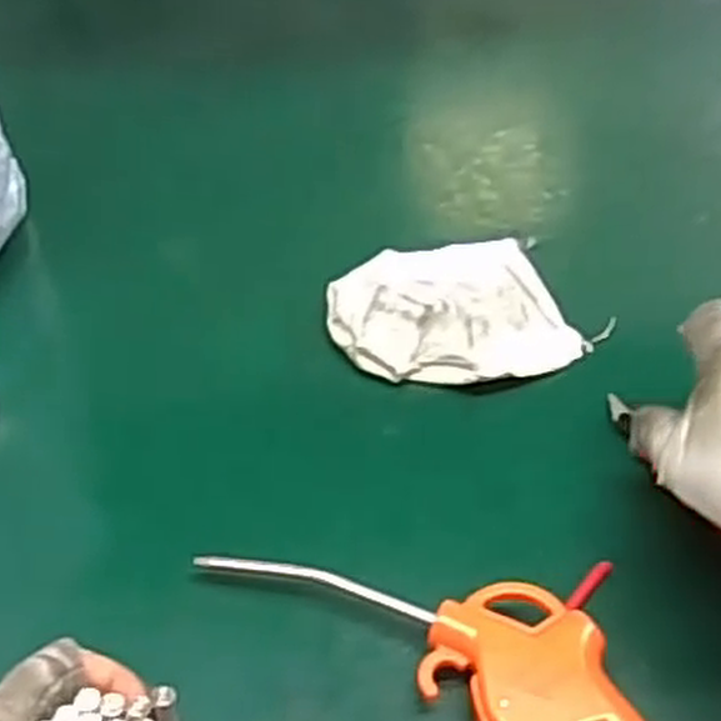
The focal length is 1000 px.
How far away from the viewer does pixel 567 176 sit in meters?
0.616

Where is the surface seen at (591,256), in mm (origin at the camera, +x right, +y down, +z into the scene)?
(130, -57, 565)

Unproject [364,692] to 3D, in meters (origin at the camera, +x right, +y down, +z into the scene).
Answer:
(0.002, 0.128, 0.375)

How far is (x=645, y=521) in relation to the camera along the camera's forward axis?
1.379 feet

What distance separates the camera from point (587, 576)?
40.8 centimetres

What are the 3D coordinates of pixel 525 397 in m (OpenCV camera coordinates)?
(0.079, 0.019, 0.477)

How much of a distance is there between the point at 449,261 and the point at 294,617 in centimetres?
22.2

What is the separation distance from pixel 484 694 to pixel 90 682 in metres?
0.137

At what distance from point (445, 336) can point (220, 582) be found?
166 mm

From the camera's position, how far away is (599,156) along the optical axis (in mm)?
632

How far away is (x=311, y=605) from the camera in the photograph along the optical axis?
0.406 metres

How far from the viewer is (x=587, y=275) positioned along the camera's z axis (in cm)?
55.1

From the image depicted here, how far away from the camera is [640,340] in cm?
50.4

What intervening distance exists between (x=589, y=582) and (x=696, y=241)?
0.252 meters

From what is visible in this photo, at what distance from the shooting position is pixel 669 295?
537mm

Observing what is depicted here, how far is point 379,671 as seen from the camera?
1.250ft
